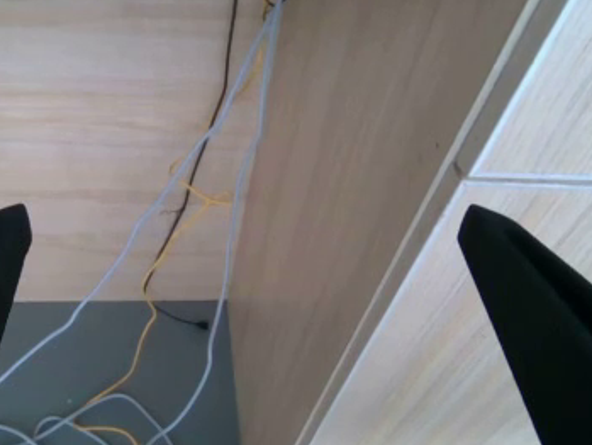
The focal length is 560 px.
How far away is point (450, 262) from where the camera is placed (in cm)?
39.7

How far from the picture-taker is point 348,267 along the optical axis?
0.506 metres

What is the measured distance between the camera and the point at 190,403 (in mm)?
997

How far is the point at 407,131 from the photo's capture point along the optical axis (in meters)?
0.410

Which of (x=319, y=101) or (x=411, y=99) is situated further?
(x=319, y=101)

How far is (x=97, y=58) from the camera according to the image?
726mm

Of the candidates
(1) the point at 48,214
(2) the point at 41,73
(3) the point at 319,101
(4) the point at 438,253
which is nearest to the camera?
(4) the point at 438,253

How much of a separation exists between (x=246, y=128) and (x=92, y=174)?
25.5 centimetres

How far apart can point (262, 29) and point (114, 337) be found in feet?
2.133

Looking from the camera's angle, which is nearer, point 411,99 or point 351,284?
point 411,99

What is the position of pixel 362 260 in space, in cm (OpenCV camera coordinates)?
(5.2, 3.3, 47.7)

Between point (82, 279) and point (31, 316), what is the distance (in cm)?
12.6

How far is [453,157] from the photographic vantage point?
0.365 m

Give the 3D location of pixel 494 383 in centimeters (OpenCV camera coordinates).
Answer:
(17.4, 14.5, 53.2)

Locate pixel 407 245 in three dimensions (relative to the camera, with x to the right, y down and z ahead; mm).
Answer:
(75, 17, 404)

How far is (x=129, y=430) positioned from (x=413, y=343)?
2.197 ft

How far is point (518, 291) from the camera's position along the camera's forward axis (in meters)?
0.113

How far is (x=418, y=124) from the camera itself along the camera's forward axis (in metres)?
0.398

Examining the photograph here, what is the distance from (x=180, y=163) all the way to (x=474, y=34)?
1.977 feet

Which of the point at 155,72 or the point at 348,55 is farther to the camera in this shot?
the point at 155,72

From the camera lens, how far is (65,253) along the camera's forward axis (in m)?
0.978

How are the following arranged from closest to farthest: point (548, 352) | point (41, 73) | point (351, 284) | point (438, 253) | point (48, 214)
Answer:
point (548, 352) < point (438, 253) < point (351, 284) < point (41, 73) < point (48, 214)

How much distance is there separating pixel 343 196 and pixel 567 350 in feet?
1.388
